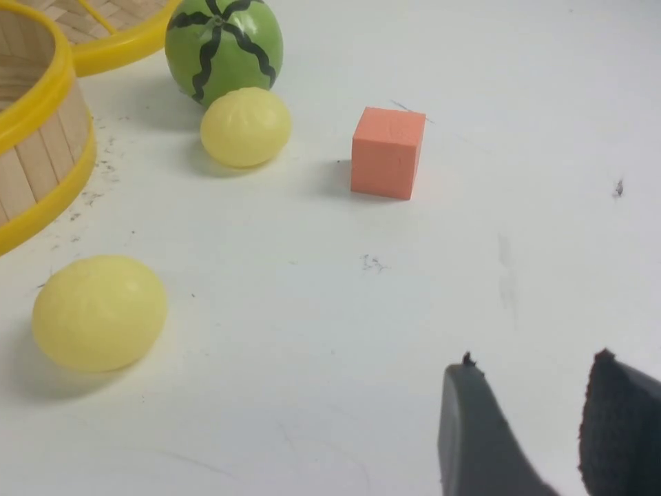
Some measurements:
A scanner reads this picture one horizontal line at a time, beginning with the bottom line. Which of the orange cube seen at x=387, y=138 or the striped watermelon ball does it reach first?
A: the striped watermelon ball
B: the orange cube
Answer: B
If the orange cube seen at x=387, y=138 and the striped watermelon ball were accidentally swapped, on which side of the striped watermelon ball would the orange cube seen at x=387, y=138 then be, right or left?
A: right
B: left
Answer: B
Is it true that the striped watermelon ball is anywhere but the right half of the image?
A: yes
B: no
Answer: A
